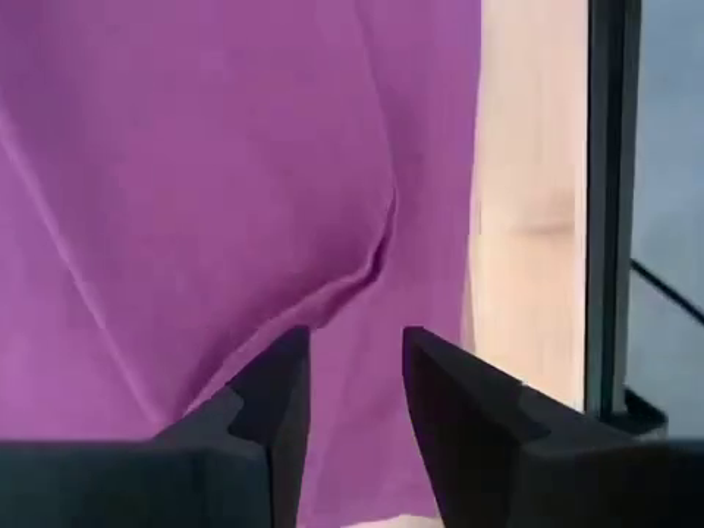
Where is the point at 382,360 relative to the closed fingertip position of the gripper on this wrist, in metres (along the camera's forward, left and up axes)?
(0.101, -0.010, -0.022)

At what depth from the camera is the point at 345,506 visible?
0.744ft

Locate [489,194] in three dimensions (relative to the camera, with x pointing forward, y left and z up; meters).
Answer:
(0.191, -0.054, 0.027)

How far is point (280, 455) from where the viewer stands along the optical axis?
63 mm

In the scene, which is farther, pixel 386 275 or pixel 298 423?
pixel 386 275

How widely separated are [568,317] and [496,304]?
0.118ft

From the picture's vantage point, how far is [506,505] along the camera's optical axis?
63 mm

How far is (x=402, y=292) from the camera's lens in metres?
0.20

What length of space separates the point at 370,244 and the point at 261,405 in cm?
13.0

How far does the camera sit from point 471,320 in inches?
8.23

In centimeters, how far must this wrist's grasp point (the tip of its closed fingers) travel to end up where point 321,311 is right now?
9.0

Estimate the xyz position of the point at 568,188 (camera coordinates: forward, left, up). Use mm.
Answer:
(198, -87, 31)

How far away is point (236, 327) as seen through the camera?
0.20m

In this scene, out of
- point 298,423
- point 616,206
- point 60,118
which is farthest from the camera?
point 616,206

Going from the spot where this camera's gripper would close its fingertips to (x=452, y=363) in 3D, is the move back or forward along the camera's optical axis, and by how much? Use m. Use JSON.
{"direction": "back", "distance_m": 0.024}

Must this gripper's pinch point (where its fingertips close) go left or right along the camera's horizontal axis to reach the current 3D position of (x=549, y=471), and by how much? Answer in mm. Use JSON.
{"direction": "right", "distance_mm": 19}

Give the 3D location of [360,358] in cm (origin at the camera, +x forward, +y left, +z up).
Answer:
(20.9, -0.3, -4.2)

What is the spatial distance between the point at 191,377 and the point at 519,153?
0.16 meters

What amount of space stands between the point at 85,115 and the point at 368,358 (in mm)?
146

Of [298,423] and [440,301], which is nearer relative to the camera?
[298,423]

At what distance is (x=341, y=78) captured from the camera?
0.17 m

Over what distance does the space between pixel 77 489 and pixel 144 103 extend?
158mm

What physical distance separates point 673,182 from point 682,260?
0.587 ft

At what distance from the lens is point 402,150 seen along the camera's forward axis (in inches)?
7.34

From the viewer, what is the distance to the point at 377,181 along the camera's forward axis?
18.6 centimetres

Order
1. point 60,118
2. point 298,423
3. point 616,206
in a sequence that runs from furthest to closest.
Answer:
point 616,206 → point 60,118 → point 298,423
